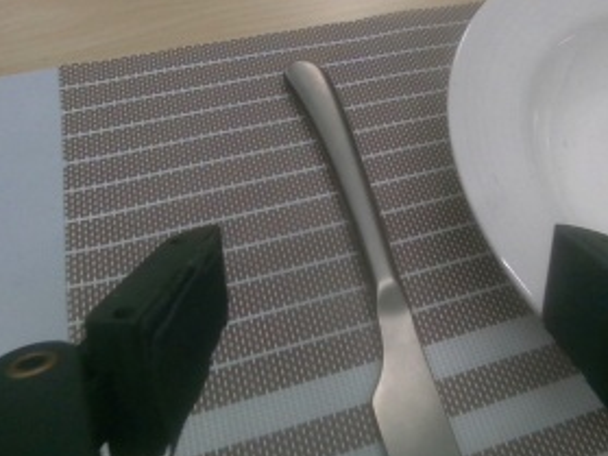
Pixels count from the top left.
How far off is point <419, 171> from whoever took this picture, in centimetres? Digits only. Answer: 18.0
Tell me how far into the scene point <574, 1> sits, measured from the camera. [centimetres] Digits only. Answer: 18.0
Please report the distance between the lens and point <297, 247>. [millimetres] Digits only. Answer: 166
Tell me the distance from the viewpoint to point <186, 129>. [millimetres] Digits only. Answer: 188
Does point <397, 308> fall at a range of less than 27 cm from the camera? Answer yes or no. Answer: Yes
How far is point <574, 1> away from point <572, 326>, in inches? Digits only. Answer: 6.1
